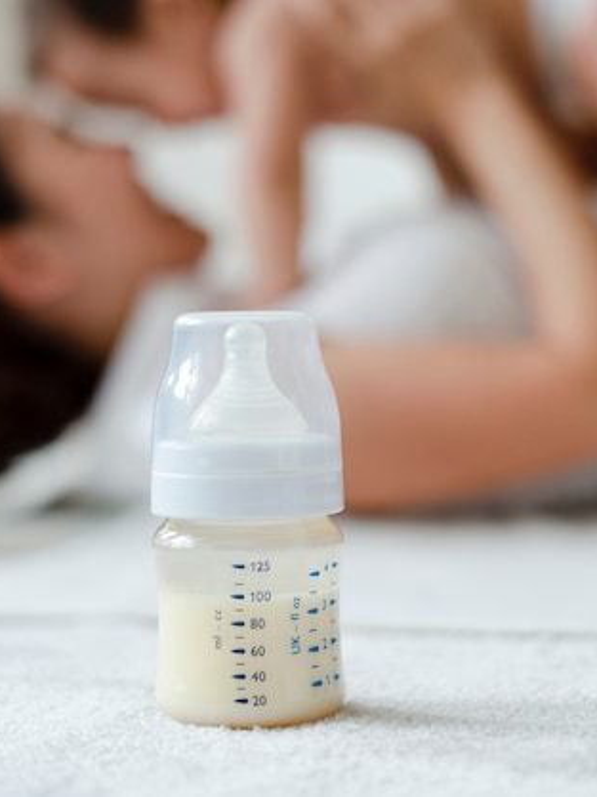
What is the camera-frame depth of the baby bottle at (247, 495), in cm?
51.4
